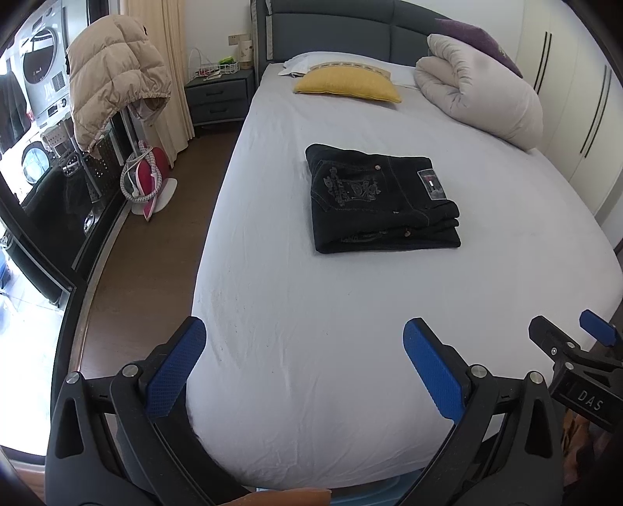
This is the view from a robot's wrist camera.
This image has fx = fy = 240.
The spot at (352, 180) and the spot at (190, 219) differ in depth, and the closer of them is the spot at (352, 180).
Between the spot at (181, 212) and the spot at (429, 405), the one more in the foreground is the spot at (429, 405).
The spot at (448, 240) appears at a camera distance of 0.345 m.
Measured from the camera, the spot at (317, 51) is 1.309 m away.
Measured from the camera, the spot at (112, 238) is 1.001 m away.
